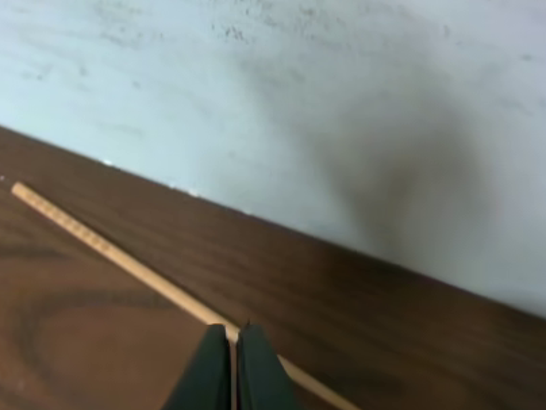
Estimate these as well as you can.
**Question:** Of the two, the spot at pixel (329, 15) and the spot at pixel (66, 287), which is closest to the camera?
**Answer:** the spot at pixel (329, 15)

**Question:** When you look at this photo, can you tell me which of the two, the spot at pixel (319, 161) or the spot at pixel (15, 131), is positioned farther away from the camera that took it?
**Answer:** the spot at pixel (15, 131)

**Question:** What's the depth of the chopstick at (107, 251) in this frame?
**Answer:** ~9.6in

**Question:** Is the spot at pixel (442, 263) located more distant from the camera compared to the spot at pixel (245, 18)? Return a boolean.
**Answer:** true

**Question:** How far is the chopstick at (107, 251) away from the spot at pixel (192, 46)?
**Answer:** ~5.0in

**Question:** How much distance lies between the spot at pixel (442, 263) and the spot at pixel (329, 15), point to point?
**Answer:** ~6.6in

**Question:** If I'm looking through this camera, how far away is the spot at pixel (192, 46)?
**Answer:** ~7.1in

